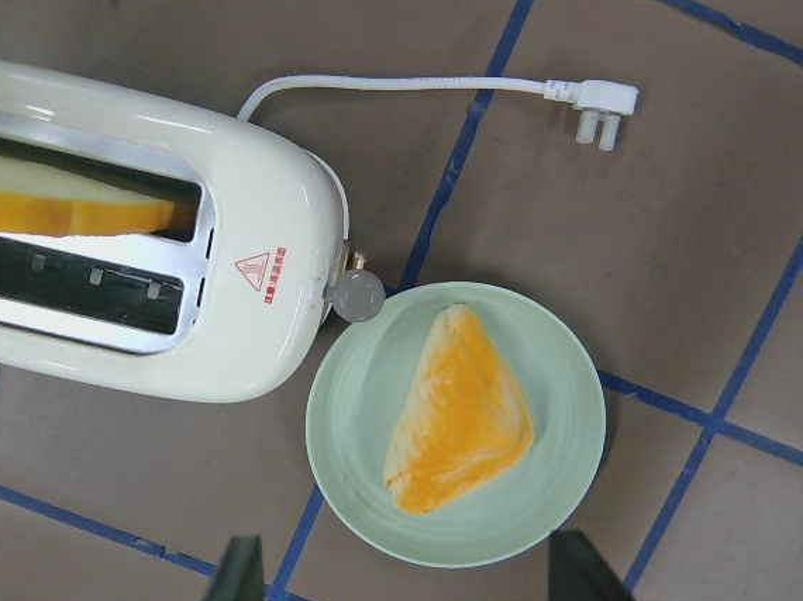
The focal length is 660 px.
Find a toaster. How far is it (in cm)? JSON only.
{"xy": [206, 311], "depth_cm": 28.9}
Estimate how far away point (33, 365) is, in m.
0.30
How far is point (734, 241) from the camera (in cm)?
43.4
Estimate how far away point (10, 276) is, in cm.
31.1
